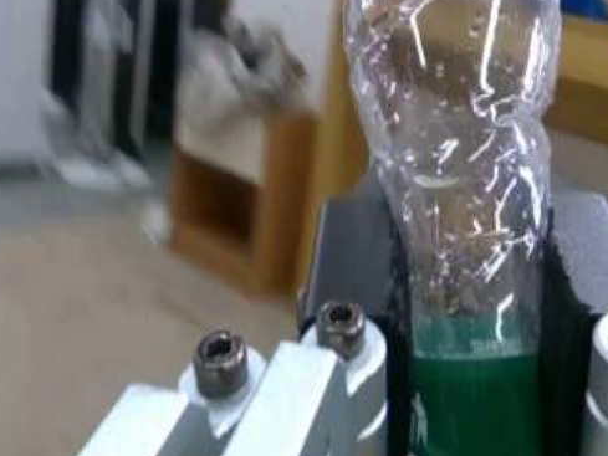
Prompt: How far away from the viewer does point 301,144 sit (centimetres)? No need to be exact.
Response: 182 centimetres from the camera.

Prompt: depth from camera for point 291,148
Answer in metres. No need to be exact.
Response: Roughly 1.81 metres from the viewpoint.

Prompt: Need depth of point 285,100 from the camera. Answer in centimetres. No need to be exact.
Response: I'd estimate 187 centimetres.

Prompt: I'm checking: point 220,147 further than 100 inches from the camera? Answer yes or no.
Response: No.

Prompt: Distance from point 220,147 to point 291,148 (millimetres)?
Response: That's roughly 242 millimetres.

